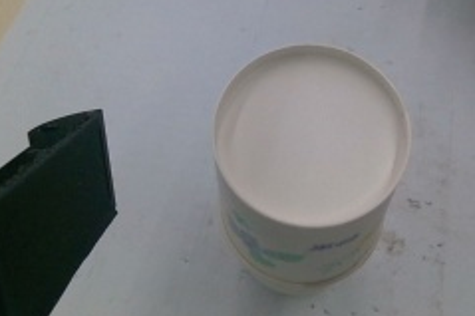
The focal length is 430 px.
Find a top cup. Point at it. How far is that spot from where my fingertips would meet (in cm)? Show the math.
Where the fingertips would meet: at (313, 149), depth ≈ 11.4 cm
Top cup: at (311, 159), depth ≈ 11.4 cm
Forward = object depth - fingertip depth = 11.4 - 11.4 = 0.0 cm
Right of the fingertips ≈ 0.0 cm
Down from the fingertips ≈ 0.3 cm
Distance = sqrt(forward^2 + right^2 + down^2) = sqrt(0.0^2 + 0.0^2 + 0.3^2) = 0.3 cm
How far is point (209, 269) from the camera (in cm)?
27.6
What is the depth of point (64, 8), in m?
0.364
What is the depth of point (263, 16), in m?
0.359
